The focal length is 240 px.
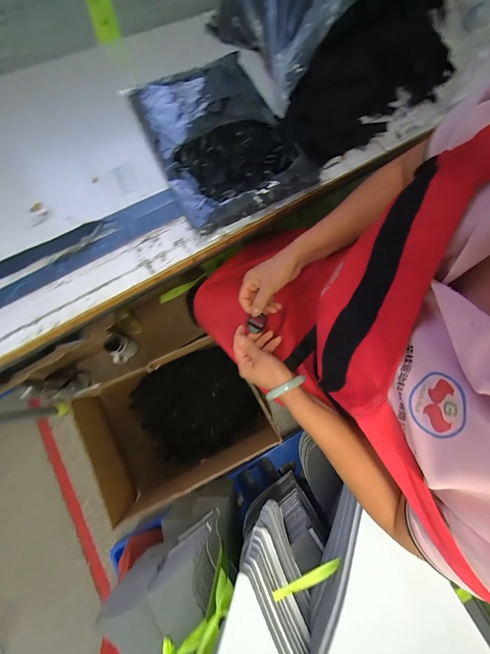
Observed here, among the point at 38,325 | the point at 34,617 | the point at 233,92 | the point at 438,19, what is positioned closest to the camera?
the point at 38,325

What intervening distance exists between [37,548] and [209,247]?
4.902 feet

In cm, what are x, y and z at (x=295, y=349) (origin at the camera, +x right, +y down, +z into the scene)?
(8.9, 3.9, 42.4)

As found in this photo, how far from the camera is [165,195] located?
0.494m

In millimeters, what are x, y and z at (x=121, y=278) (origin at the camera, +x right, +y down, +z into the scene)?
(-238, -94, 469)

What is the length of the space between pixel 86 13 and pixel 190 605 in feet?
4.226

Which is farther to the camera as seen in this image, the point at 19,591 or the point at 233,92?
the point at 19,591

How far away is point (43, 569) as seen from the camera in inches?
40.30

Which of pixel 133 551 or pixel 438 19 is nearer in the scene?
pixel 438 19

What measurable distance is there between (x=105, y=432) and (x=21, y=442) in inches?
31.31

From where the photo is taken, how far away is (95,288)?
0.461 metres

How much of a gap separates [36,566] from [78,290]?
1330 millimetres

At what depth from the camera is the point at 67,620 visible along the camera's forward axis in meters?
0.966

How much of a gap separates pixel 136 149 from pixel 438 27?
782mm

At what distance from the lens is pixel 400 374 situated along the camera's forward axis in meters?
0.218

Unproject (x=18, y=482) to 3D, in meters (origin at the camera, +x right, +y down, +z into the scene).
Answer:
(-1.019, 0.700, 1.091)

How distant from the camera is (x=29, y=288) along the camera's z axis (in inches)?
18.47

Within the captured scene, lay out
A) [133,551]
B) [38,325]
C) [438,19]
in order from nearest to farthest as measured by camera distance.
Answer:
[38,325] < [438,19] < [133,551]

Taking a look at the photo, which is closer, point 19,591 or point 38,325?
point 38,325

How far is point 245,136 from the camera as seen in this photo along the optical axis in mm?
485

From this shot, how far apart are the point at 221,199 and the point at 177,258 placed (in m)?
0.144

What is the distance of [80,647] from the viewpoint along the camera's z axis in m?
0.946

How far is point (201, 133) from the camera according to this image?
0.483 meters
